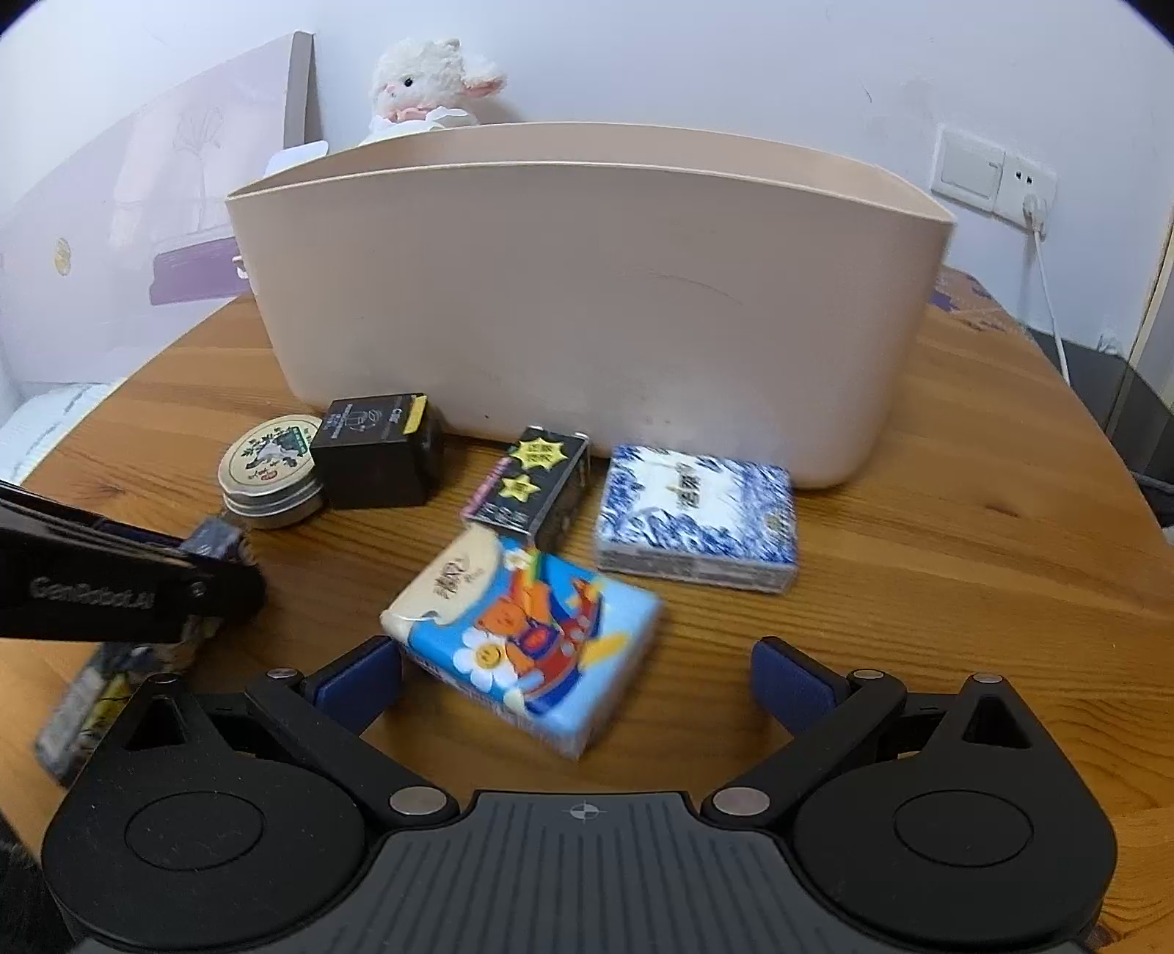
Operator: Any idea how wide the blue-and-white pack at column 690, row 518 is?
Robot: The physical width of the blue-and-white pack at column 690, row 518 comes out to 62 mm.
Operator: Measure the blue-and-white pack at column 690, row 518 to the beige plastic bin at column 687, row 289, straight line.
Robot: The direct distance between the blue-and-white pack at column 690, row 518 and the beige plastic bin at column 687, row 289 works out to 70 mm.
